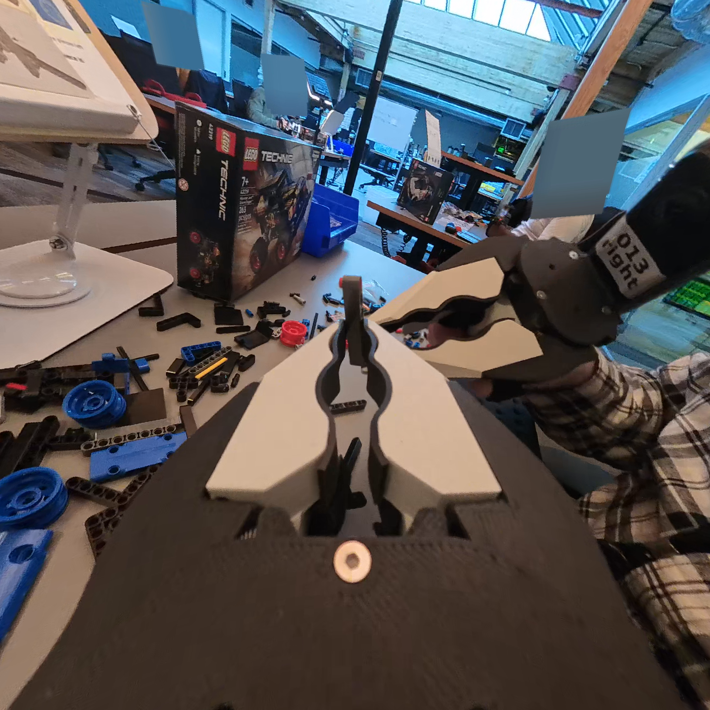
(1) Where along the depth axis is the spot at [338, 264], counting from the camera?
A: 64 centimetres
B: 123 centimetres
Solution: A
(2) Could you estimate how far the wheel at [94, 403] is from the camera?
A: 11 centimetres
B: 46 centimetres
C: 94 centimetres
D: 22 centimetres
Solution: D
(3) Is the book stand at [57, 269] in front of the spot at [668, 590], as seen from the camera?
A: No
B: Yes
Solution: A
